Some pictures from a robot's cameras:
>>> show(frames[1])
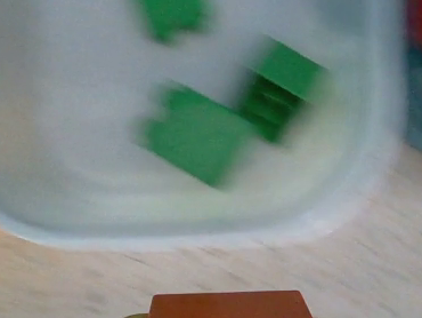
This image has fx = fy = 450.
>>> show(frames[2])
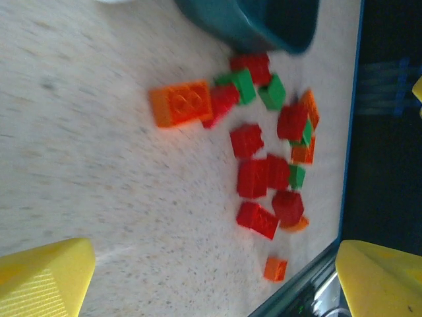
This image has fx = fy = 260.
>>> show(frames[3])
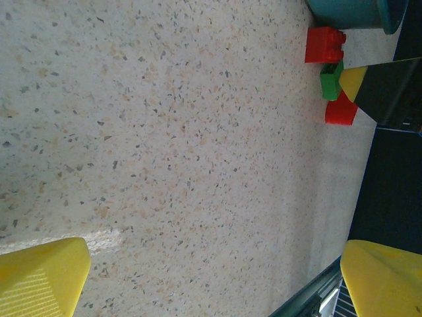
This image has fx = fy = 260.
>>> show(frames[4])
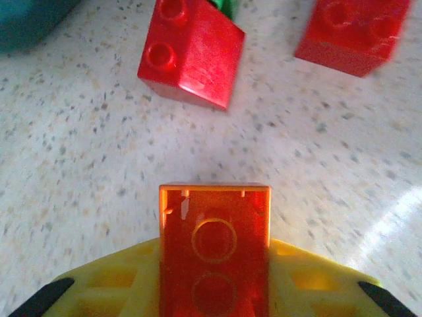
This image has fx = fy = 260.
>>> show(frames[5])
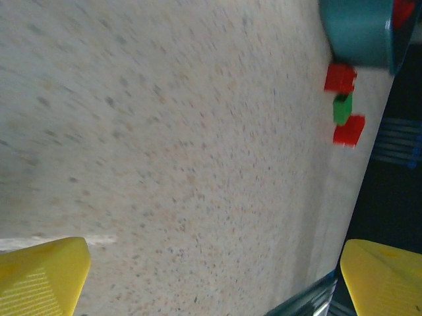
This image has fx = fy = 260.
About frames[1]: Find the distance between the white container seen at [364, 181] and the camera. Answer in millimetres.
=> About 151 millimeters
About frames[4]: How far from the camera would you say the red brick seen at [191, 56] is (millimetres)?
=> About 87 millimeters
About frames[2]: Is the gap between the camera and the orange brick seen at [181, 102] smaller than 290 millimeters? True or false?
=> True
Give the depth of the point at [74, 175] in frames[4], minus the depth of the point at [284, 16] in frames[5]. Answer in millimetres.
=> -95 millimeters
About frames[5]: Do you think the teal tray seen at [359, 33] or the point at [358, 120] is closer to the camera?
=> The teal tray seen at [359, 33]
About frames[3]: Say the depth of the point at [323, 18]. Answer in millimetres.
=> About 241 millimeters
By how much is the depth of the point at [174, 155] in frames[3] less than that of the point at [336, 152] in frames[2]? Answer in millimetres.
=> 420 millimeters
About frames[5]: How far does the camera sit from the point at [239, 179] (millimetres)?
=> About 221 millimeters
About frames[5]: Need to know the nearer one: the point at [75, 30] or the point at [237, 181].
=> The point at [75, 30]
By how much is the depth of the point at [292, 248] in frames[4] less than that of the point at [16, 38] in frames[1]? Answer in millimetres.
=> 126 millimeters
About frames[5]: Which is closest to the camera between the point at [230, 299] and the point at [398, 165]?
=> The point at [230, 299]
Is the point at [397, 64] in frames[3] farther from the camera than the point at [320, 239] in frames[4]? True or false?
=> True
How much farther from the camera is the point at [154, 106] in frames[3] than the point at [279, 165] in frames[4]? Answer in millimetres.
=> 27 millimeters
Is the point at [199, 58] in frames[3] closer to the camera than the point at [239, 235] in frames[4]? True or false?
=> False
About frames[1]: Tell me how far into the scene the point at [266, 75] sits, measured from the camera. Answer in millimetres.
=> About 187 millimeters
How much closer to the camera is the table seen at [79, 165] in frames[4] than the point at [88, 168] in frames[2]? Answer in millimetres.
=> 57 millimeters
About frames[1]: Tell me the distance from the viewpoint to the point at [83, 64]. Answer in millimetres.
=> About 221 millimeters
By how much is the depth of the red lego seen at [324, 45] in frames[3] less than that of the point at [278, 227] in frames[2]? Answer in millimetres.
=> 158 millimeters
